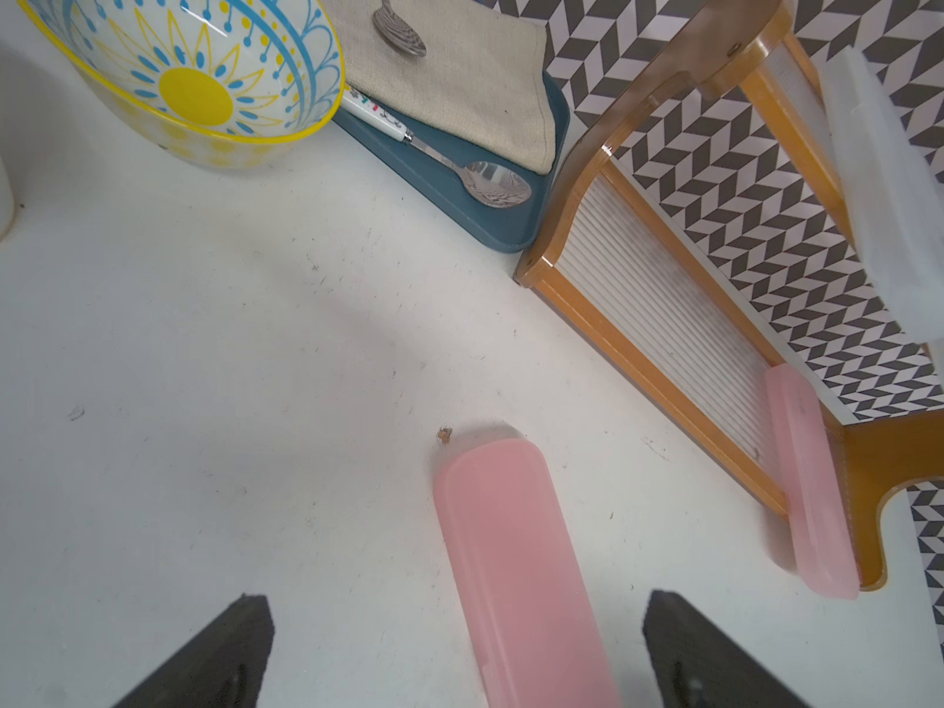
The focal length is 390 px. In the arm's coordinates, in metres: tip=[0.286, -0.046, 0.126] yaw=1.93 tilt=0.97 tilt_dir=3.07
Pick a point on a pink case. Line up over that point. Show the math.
Pink case: pixel (532, 628)
Going straight down, the gripper lands at: (314, 574)
Error right in the picture ~ 0.123 m
Error up in the picture ~ -0.028 m
Picture right, in the arm's axes = (cos(yaw), sin(yaw)) = (cos(1.93), sin(1.93)) = (-0.352, 0.936)
Picture up, in the arm's axes = (-sin(yaw), cos(yaw)) = (-0.936, -0.352)
Move = error right * picture right + error up * picture up = 0.123 * (-0.352, 0.936) + (-0.028) * (-0.936, -0.352) = (-0.017, 0.125) m
Goal = tip + move = (0.286, -0.046) + (-0.017, 0.125) = (0.269, 0.079) m
Length of the move = sqrt((-0.017)**2 + 0.125**2) = 0.126 m
Lined up to begin with (within 0.02 m)? 0.126 >= 0.02, so no
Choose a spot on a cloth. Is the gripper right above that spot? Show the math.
Cloth: pixel (473, 89)
Going straight down, the gripper lands at: (314, 574)
Error right in the picture ~ 0.082 m
Error up in the picture ~ 0.329 m
Picture right, in the arm's axes = (cos(yaw), sin(yaw)) = (cos(1.93), sin(1.93)) = (-0.352, 0.936)
Picture up, in the arm's axes = (-sin(yaw), cos(yaw)) = (-0.936, -0.352)
Move = error right * picture right + error up * picture up = 0.082 * (-0.352, 0.936) + 0.329 * (-0.936, -0.352) = (-0.337, -0.039) m
Goal = tip + move = (0.286, -0.046) + (-0.337, -0.039) = (-0.051, -0.085) m
Length of the move = sqrt((-0.337)**2 + (-0.039)**2) = 0.339 m
Lined up (within 0.02 m)? 0.339 >= 0.02, so no
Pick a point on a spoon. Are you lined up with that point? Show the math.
Spoon: pixel (497, 187)
Going straight down, the gripper lands at: (314, 574)
Error right in the picture ~ 0.104 m
Error up in the picture ~ 0.247 m
Picture right, in the arm's axes = (cos(yaw), sin(yaw)) = (cos(1.93), sin(1.93)) = (-0.352, 0.936)
Picture up, in the arm's axes = (-sin(yaw), cos(yaw)) = (-0.936, -0.352)
Move = error right * picture right + error up * picture up = 0.104 * (-0.352, 0.936) + 0.247 * (-0.936, -0.352) = (-0.268, 0.010) m
Goal = tip + move = (0.286, -0.046) + (-0.268, 0.010) = (0.018, -0.036) m
Length of the move = sqrt((-0.268)**2 + 0.010**2) = 0.268 m
Lined up (within 0.02 m)? 0.268 >= 0.02, so no
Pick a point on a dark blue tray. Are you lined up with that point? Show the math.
Dark blue tray: pixel (505, 229)
Going straight down, the gripper lands at: (314, 574)
Error right in the picture ~ 0.119 m
Error up in the picture ~ 0.226 m
Picture right, in the arm's axes = (cos(yaw), sin(yaw)) = (cos(1.93), sin(1.93)) = (-0.352, 0.936)
Picture up, in the arm's axes = (-sin(yaw), cos(yaw)) = (-0.936, -0.352)
Move = error right * picture right + error up * picture up = 0.119 * (-0.352, 0.936) + 0.226 * (-0.936, -0.352) = (-0.253, 0.032) m
Goal = tip + move = (0.286, -0.046) + (-0.253, 0.032) = (0.033, -0.014) m
Length of the move = sqrt((-0.253)**2 + 0.032**2) = 0.255 m
Lined up (within 0.02 m)? 0.255 >= 0.02, so no
